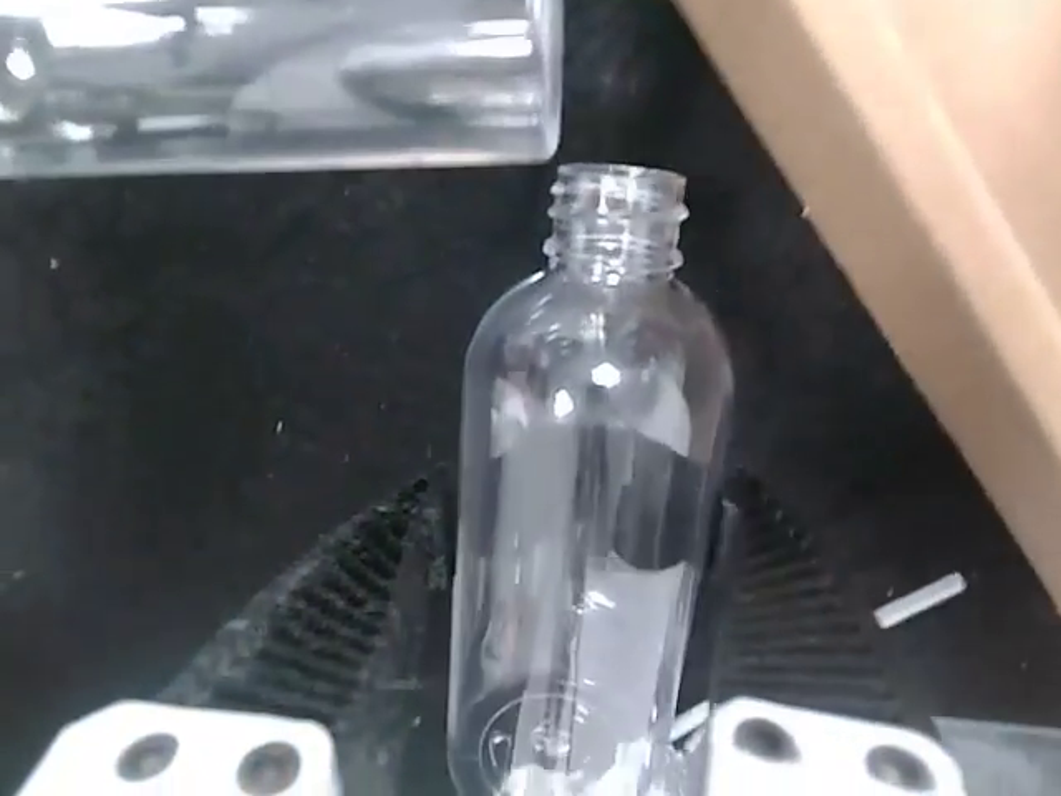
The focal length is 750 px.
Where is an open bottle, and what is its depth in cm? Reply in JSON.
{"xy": [591, 382], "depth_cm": 10.3}
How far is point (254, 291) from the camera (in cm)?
13.7
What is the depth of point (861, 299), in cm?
13.3
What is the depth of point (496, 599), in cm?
11.6
